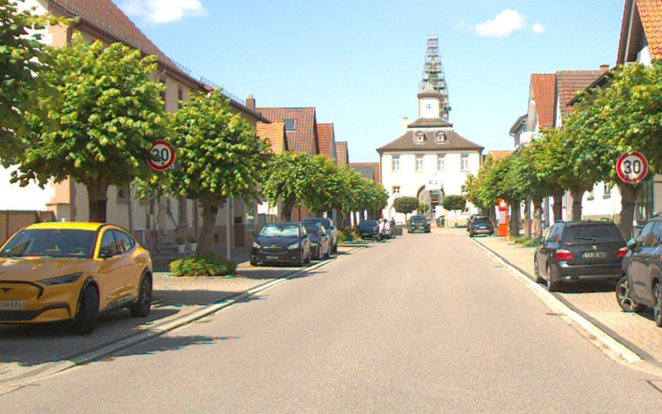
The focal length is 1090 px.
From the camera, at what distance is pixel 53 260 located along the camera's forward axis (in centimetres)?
1691

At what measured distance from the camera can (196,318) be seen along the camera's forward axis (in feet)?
64.1

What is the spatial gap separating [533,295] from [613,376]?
12.1 meters

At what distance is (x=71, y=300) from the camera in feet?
53.3

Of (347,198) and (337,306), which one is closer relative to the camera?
(337,306)

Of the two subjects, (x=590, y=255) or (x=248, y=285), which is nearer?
(x=590, y=255)

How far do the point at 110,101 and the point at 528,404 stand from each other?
13.8 metres

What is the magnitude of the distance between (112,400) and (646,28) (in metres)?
31.0

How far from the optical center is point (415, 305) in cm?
2027

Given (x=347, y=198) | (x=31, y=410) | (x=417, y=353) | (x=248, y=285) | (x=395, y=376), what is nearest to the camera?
(x=31, y=410)

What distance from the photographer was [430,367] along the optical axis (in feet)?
37.7

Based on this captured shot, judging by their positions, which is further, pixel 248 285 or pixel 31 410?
pixel 248 285

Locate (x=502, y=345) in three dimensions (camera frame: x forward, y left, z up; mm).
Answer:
(13878, -2209, -1705)

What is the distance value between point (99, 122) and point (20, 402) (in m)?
10.9

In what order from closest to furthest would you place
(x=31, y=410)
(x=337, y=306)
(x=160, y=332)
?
(x=31, y=410)
(x=160, y=332)
(x=337, y=306)

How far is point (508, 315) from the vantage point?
18.4 meters

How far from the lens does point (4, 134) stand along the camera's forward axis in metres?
14.8

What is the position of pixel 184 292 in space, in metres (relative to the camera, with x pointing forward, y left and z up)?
(25.47, 3.32, -1.86)

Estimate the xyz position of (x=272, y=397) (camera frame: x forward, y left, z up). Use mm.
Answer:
(9763, 514, -1609)

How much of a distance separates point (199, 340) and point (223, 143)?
1468 cm

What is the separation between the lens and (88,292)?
16677mm

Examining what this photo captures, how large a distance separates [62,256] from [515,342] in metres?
7.30

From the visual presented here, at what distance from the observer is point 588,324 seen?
16.7m
